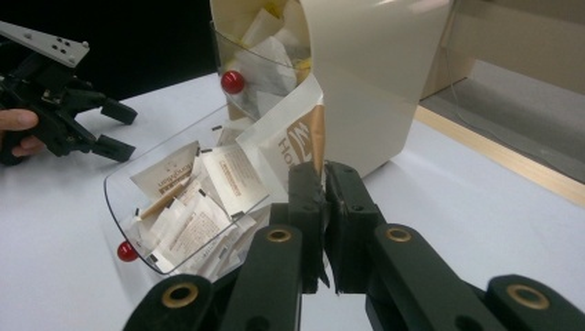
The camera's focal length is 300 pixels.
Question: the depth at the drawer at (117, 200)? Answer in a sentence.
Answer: Measured from the camera, the drawer at (117, 200) is 0.253 meters away.

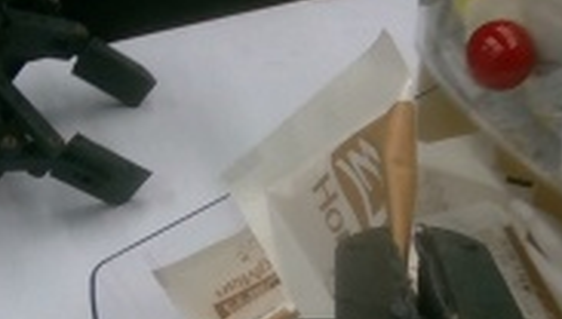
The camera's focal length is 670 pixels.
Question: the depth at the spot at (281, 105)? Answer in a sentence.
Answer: Measured from the camera, the spot at (281, 105) is 0.387 meters away.

